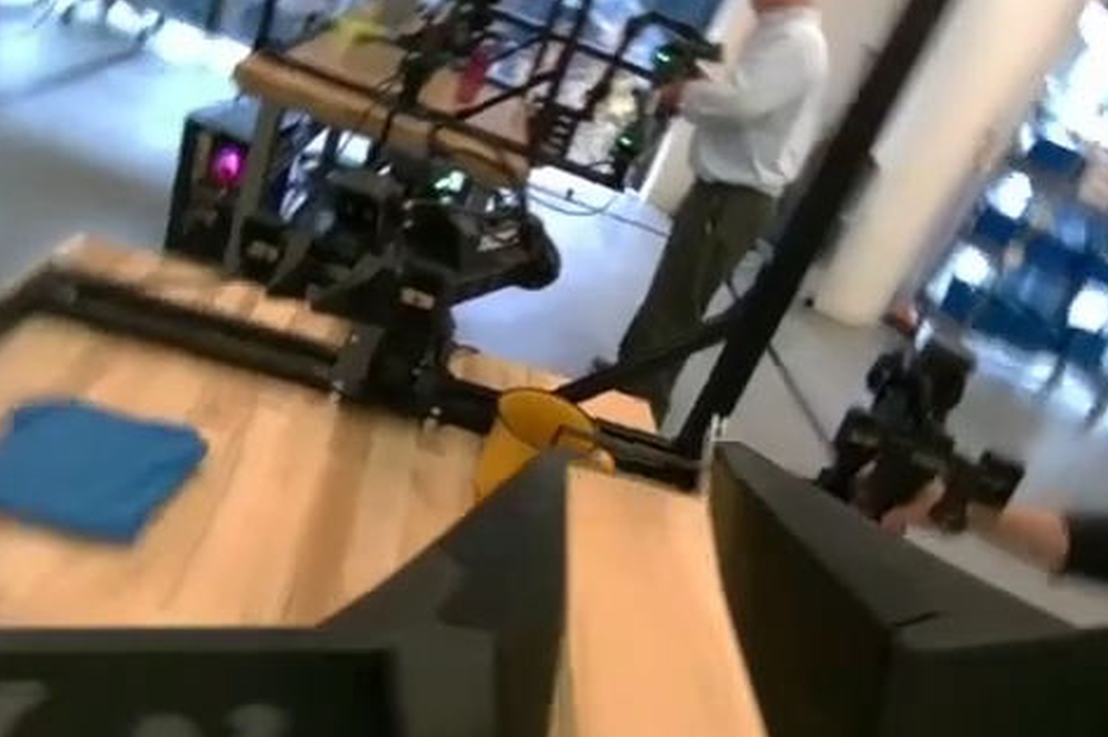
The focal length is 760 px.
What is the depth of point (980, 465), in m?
0.858
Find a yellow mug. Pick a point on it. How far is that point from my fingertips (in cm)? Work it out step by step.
Where the fingertips would meet: at (636, 479), depth ≈ 11.0 cm
Yellow mug: at (541, 421), depth ≈ 77.5 cm
Ahead = object depth - fingertip depth = 77.5 - 11.0 = 66.5 cm
Right of the fingertips ≈ -3.6 cm
Down from the fingertips ≈ 5.7 cm
Distance = sqrt(ahead^2 + right^2 + down^2) = sqrt(66.5^2 + (-3.6)^2 + 5.7^2) = 66.8 cm
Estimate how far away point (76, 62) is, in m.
3.732
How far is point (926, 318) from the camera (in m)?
4.528
